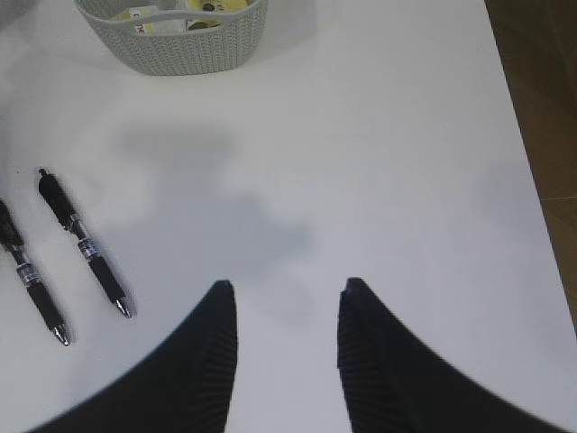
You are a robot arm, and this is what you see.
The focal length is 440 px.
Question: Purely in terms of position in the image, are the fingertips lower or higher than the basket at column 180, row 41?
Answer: In the image, the fingertips appear lower than the basket at column 180, row 41.

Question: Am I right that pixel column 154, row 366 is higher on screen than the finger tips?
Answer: No.

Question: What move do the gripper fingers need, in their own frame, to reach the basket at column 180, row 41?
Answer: Should be 0.077 metres left, 0.042 metres up and 0.270 metres forward.

